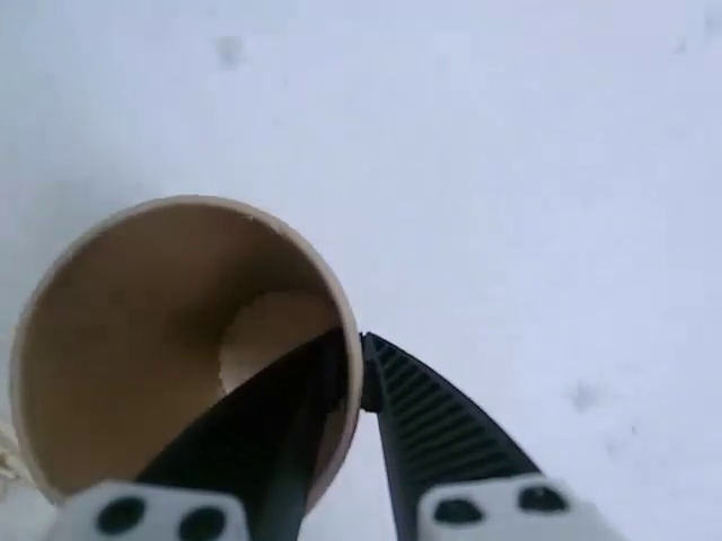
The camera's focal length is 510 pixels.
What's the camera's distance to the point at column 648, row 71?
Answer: It's 241 mm away.
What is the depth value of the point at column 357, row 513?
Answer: 237 mm or so.
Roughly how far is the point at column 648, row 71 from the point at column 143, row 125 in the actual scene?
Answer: ~234 mm
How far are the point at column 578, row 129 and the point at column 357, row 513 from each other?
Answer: My estimate is 207 mm.
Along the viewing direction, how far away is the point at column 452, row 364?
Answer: The depth is 239 mm.
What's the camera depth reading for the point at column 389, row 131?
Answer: It's 234 mm away.
